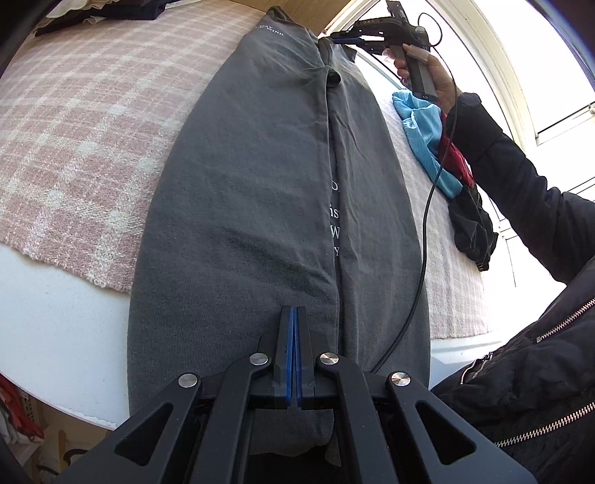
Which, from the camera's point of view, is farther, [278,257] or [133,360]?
[278,257]

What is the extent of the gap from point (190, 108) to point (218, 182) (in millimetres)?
72

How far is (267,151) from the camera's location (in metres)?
0.138

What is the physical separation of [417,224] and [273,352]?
0.747 feet

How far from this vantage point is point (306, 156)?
6.10 inches

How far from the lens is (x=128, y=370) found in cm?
6.7

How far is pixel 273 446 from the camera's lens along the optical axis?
0.285ft

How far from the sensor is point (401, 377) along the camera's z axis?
6.2 centimetres

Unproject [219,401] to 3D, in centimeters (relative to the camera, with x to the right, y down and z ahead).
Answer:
(-2.1, 4.2, 5.2)

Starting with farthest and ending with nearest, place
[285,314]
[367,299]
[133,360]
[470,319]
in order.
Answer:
[470,319]
[367,299]
[285,314]
[133,360]

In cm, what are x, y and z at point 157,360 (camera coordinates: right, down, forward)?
(-5.7, 4.5, 7.5)

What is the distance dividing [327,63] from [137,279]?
343 millimetres

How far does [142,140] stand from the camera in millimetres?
101

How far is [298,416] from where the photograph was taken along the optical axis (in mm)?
99

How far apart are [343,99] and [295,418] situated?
28.5 cm

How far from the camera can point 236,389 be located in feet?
0.190

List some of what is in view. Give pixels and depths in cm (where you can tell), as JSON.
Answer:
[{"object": "grey T-shirt", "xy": [242, 185], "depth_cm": 12.0}, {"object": "black cable", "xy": [424, 231]}, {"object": "pink plaid cloth", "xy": [93, 130]}]

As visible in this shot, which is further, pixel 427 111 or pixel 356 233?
pixel 427 111
